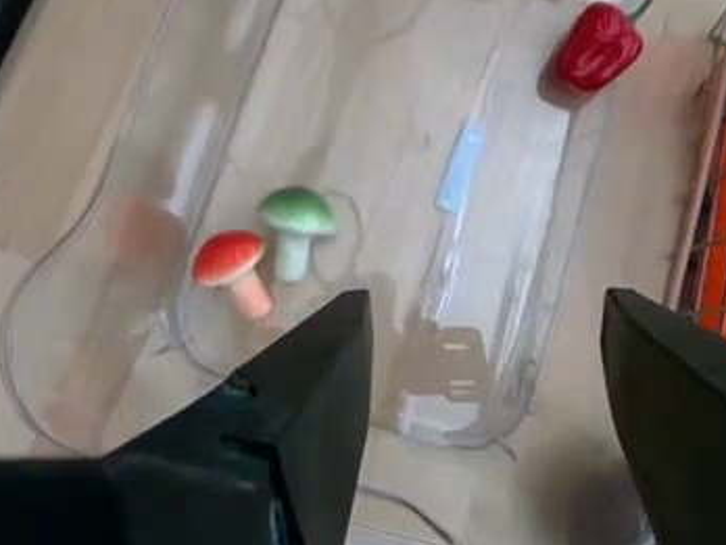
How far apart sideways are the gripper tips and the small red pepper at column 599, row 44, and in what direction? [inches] 2.5 inches right
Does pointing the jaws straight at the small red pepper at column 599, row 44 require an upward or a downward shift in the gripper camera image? up
